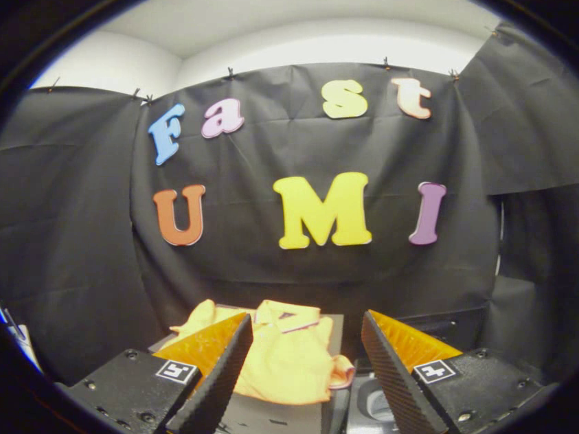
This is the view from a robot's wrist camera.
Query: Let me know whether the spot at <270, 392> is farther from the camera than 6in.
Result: Yes.
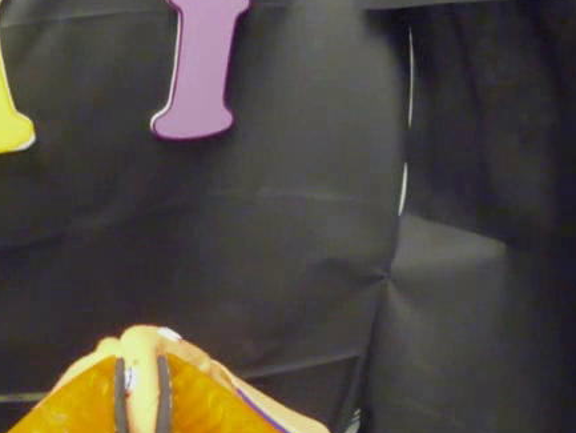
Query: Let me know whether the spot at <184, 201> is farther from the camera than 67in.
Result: No.
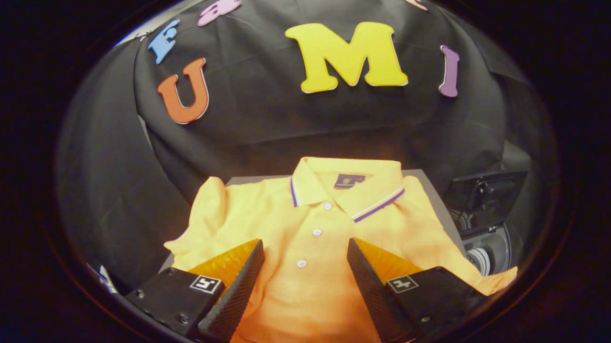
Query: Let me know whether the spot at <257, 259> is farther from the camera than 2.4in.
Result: Yes.
